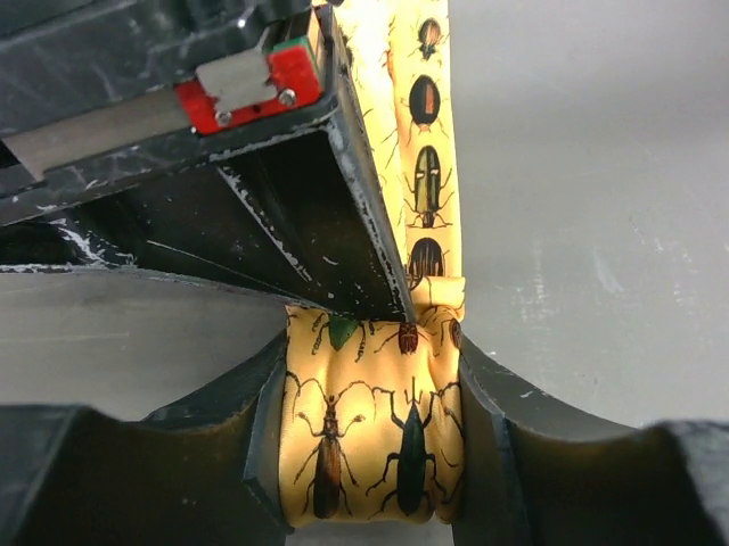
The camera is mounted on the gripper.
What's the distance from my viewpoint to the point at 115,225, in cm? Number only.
9.3
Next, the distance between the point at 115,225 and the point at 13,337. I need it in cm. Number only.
9.6
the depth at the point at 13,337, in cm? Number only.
15.2
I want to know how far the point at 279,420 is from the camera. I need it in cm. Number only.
10.0
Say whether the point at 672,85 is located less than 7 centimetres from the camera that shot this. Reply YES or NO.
NO
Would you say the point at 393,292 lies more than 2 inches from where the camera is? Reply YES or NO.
YES
